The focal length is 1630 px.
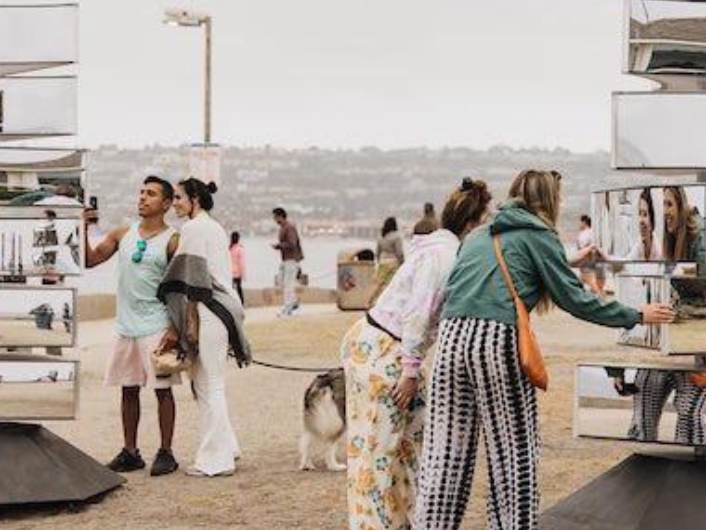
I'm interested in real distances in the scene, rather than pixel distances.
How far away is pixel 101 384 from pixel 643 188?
1067 centimetres

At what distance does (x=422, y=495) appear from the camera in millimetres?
7563

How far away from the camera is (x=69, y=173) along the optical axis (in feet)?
32.4

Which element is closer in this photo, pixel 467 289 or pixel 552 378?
pixel 467 289

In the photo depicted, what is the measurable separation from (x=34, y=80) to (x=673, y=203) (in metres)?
4.19

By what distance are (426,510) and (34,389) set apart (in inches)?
128

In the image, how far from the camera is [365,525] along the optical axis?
7.96 meters

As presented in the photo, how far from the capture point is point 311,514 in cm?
965

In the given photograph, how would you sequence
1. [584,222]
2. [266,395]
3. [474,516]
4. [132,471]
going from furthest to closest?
1. [584,222]
2. [266,395]
3. [132,471]
4. [474,516]

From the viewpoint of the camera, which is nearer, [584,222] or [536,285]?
[536,285]

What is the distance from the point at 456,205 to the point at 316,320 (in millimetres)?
20006

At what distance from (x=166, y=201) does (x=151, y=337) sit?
92 cm

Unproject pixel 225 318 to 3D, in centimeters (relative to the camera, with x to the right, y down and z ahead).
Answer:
(-85, 36, 1093)

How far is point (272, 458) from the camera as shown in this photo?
12091 millimetres

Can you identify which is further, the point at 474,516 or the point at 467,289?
the point at 474,516

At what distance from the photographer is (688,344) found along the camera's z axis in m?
7.83

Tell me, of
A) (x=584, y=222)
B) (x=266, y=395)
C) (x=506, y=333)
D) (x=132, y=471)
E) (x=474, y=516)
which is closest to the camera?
(x=506, y=333)

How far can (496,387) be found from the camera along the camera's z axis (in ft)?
23.7

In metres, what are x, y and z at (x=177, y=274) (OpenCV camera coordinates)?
(-1.16, 0.06, 10.78)

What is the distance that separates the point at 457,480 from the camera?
24.5 feet

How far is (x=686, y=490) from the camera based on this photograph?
786 cm

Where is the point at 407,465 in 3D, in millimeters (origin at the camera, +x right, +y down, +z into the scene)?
(273, 999, 8104)

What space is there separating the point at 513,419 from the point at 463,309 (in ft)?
1.76
